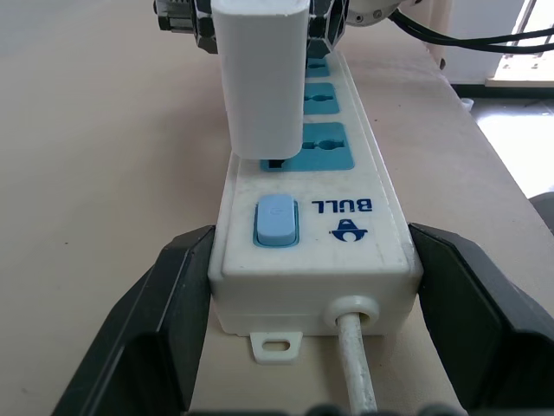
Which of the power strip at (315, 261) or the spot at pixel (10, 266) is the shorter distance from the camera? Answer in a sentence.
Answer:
Looking at the power strip at (315, 261) and the spot at pixel (10, 266), the camera sits closer to the power strip at (315, 261).
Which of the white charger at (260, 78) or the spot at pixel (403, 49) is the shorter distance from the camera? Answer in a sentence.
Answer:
Looking at the white charger at (260, 78) and the spot at pixel (403, 49), the camera sits closer to the white charger at (260, 78).
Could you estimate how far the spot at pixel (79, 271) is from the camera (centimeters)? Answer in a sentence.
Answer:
The camera is separated from the spot at pixel (79, 271) by 12.8 cm.
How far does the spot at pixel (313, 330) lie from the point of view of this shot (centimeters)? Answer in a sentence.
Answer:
Relative to the camera, the spot at pixel (313, 330) sits at a depth of 10.5 cm.
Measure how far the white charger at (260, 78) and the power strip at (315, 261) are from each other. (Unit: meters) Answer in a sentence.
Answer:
The Euclidean distance from the white charger at (260, 78) to the power strip at (315, 261) measures 0.050 m.
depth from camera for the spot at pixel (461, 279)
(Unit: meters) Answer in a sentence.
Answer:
The spot at pixel (461, 279) is at a depth of 0.072 m.
